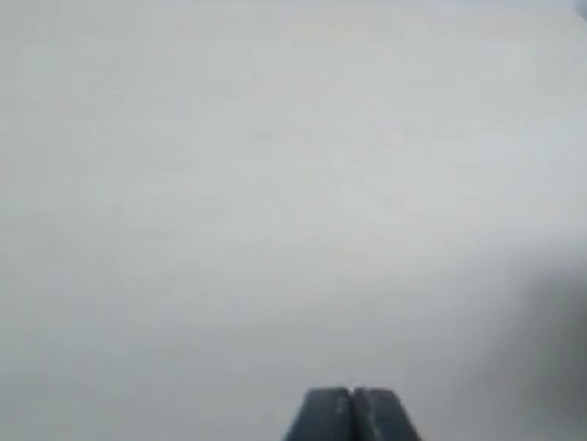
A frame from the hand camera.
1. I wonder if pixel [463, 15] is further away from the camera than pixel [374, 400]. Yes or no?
Yes
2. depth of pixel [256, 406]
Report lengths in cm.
37.8 cm
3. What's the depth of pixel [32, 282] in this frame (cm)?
37.9 cm
